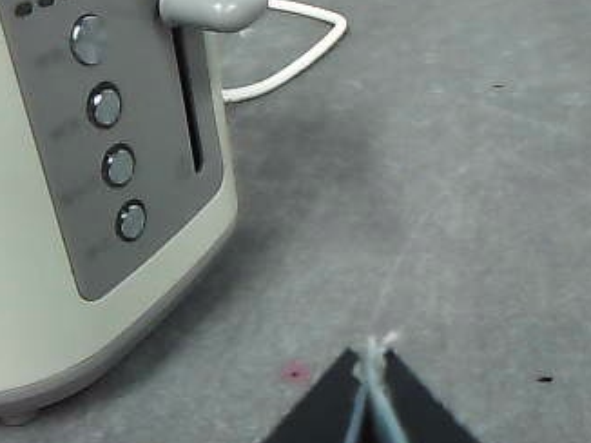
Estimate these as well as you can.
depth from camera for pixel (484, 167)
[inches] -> 16.1 inches.
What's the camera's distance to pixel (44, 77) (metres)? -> 0.232 metres.
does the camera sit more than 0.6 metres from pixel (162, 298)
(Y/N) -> N.
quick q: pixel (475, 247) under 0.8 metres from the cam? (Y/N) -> Y.
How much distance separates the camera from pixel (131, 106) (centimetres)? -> 26.4 centimetres.
